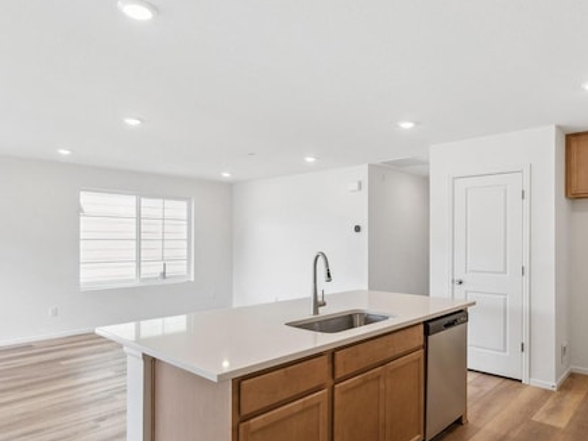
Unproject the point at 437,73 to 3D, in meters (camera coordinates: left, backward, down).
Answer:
(-0.89, -2.48, -0.90)

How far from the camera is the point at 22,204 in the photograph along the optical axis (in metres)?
5.61

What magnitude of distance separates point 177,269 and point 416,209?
405 cm

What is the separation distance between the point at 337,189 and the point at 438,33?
389 cm

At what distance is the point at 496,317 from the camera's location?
375 cm

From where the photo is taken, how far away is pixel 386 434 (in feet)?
7.04

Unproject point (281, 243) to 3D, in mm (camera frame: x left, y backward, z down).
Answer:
(182, -6704, 377)

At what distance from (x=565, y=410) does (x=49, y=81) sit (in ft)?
14.3

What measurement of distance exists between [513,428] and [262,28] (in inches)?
118

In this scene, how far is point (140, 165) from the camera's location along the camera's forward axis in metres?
5.96

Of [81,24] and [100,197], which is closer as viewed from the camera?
[81,24]

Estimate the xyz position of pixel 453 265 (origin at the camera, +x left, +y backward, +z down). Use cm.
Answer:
(-164, -406, 46)

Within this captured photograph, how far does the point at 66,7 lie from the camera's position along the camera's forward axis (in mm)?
1945

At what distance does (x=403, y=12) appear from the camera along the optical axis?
1.84 metres

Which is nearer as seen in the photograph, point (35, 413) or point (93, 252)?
point (35, 413)

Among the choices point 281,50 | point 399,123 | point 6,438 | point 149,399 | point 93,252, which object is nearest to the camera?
point 149,399

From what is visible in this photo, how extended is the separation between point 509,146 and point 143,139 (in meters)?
3.61

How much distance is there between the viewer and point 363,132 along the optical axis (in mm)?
3934

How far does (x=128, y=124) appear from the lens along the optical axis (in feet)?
12.7

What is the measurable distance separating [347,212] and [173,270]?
320 cm

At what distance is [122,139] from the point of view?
445cm

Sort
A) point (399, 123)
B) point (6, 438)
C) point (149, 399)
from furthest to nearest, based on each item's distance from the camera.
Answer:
point (399, 123), point (6, 438), point (149, 399)

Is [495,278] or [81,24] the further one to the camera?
[495,278]
